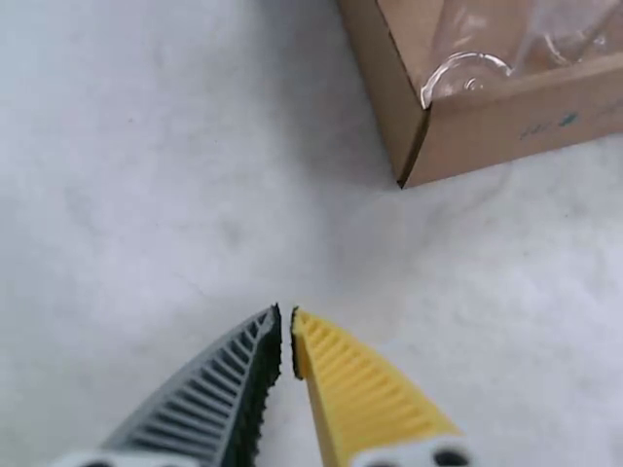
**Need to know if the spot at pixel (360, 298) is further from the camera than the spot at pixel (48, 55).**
No

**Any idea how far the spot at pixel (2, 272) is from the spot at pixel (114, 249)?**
0.048 metres

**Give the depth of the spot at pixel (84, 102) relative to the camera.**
0.196 metres

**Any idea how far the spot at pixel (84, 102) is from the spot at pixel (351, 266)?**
0.139 metres

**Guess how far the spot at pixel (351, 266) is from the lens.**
0.171 metres

